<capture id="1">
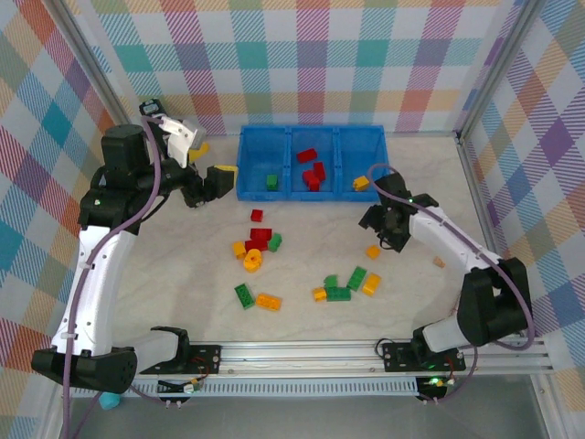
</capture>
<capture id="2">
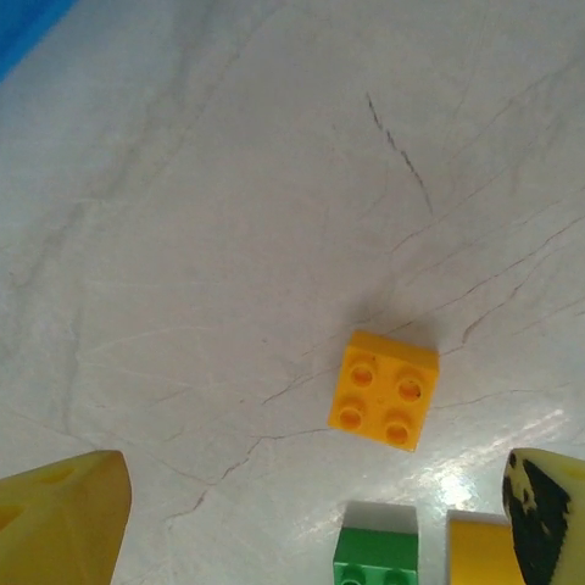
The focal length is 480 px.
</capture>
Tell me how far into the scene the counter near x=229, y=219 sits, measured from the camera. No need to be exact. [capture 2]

approximately 7 inches

